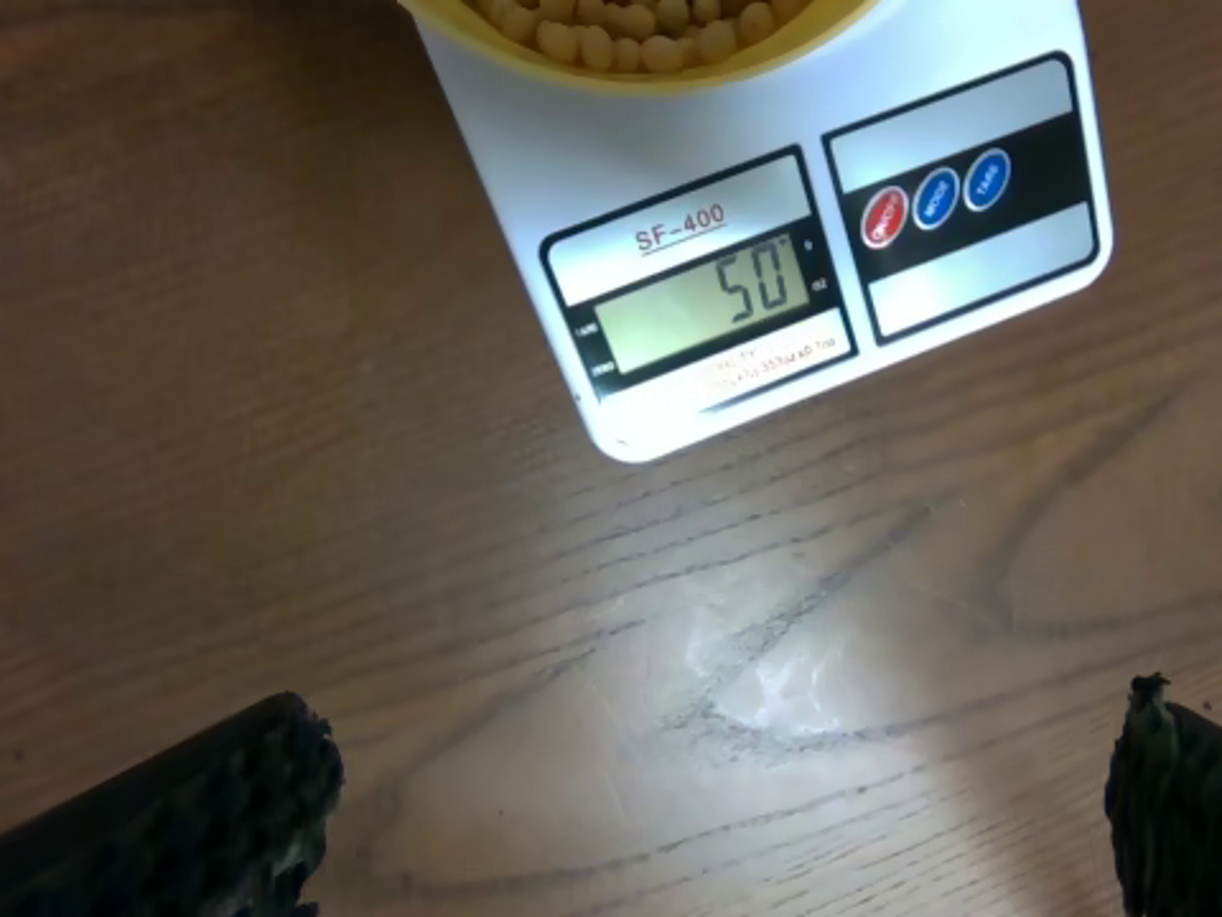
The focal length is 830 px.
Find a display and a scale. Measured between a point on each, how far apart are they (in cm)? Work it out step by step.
Display: at (742, 289), depth ~ 20.7 cm
Scale: at (777, 227), depth ~ 20.4 cm
Difference in the image plane ~ 1.7 cm
Depth difference = 20.7 - 20.4 = 0.3 cm
Straight-line distance = sqrt(difference in the image plane**2 + depth difference**2) = sqrt(1.7**2 + 0.3**2) = 1.7 cm
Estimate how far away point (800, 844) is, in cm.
26.7
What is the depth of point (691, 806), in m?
0.26
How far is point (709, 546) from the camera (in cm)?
24.1
